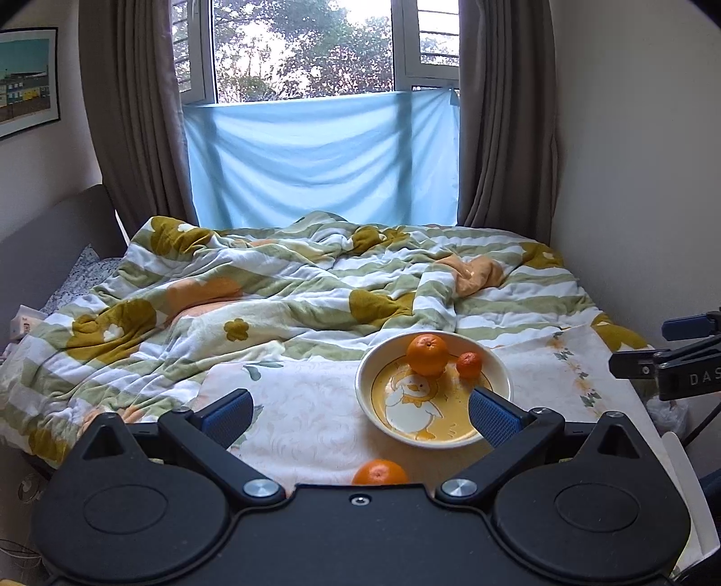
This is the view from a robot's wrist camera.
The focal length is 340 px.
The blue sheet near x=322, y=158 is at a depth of 141.6 centimetres.
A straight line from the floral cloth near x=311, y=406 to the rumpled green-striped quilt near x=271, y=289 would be 61.5 centimetres long.
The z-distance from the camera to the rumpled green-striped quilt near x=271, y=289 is 96.5 centimetres.
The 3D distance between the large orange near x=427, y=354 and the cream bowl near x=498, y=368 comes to 9.9 centimetres.
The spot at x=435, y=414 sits 39.0 centimetres from the camera.
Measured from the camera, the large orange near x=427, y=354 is 42.2 centimetres away.
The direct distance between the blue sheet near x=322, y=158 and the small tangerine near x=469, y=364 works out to 130.1 centimetres.
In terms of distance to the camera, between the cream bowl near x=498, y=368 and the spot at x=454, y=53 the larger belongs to the spot at x=454, y=53.
